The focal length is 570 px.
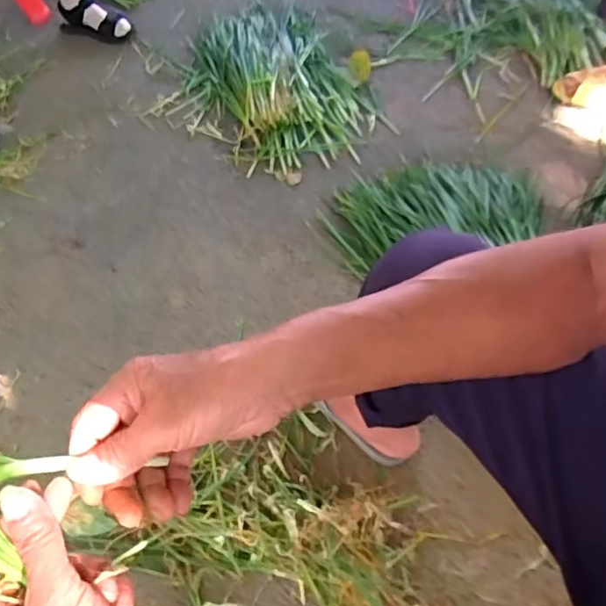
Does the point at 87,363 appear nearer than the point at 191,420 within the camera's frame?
No

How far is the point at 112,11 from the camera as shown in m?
1.41

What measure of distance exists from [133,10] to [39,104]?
1.307 ft

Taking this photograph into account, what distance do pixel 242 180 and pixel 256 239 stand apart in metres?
0.15

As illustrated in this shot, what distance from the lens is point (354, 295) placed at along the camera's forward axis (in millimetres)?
1015

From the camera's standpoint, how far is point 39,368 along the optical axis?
924mm

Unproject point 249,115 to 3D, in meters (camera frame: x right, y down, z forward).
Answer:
(-0.117, -0.407, 1.198)

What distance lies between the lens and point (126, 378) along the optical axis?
33.9cm

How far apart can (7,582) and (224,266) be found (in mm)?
774

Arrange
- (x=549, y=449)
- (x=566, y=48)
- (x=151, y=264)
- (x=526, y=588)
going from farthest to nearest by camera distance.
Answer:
(x=566, y=48)
(x=151, y=264)
(x=526, y=588)
(x=549, y=449)

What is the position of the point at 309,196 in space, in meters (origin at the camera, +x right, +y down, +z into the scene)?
(0.010, -0.212, 1.117)

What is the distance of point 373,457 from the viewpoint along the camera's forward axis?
86.1cm

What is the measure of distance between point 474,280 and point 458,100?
0.99 metres

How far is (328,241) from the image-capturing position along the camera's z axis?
1062 mm

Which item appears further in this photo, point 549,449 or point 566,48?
point 566,48

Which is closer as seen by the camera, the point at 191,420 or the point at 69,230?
the point at 191,420

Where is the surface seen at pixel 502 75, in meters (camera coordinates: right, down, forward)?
(0.439, -0.510, 1.291)

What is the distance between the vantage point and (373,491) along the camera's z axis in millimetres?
808

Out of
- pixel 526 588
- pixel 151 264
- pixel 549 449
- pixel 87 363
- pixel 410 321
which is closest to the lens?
pixel 410 321

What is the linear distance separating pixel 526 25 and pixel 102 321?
115.4 centimetres

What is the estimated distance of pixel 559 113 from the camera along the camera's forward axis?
1.23 m

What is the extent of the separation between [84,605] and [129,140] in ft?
3.54

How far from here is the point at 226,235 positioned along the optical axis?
3.553 feet
